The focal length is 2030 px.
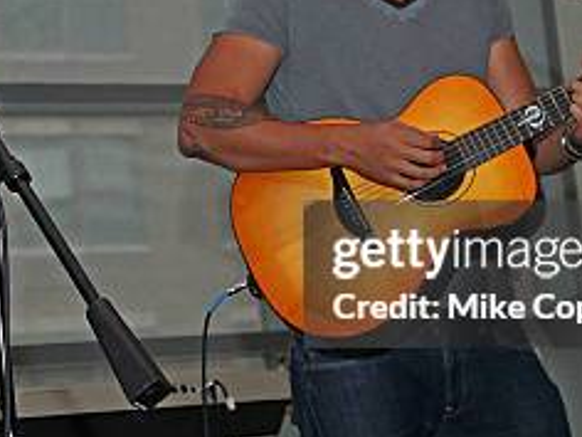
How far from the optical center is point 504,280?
299 cm

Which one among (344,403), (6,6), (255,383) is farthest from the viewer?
(6,6)

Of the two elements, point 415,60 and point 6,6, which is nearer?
point 415,60

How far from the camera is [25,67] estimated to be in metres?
4.63

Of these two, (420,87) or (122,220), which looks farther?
(122,220)

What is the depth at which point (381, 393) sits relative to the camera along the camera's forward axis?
2703 mm

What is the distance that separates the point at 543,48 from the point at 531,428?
272 centimetres

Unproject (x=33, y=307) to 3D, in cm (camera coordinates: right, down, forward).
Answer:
(-58, 20, 459)

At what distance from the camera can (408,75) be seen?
9.67 ft

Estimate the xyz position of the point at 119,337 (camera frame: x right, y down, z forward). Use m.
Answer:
(-0.17, 0.11, 1.96)

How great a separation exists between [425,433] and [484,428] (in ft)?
0.26

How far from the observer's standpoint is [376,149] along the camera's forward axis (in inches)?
116

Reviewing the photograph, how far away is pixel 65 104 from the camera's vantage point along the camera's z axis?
466 centimetres

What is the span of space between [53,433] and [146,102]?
1676 millimetres

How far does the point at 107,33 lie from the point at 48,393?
1.69 meters

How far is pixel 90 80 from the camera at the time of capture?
186 inches

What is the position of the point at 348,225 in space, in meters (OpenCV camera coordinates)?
(0.09, 0.01, 3.05)

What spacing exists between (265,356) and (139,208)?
46 centimetres

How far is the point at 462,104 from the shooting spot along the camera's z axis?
303cm

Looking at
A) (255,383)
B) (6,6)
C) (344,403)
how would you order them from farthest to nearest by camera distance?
(6,6) > (255,383) > (344,403)

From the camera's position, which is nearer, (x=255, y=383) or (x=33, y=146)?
(x=255, y=383)

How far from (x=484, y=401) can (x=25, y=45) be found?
2.20 meters

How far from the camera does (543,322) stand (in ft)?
13.4
